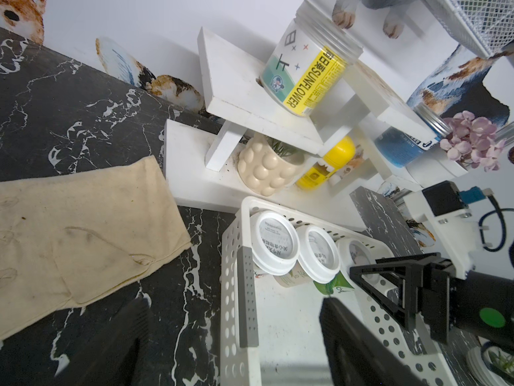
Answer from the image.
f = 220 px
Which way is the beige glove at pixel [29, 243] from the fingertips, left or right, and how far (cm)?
left by 18.0

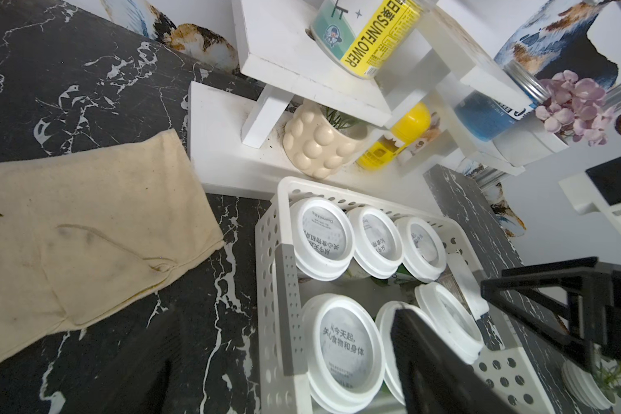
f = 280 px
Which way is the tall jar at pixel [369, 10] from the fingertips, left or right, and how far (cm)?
right by 6.4

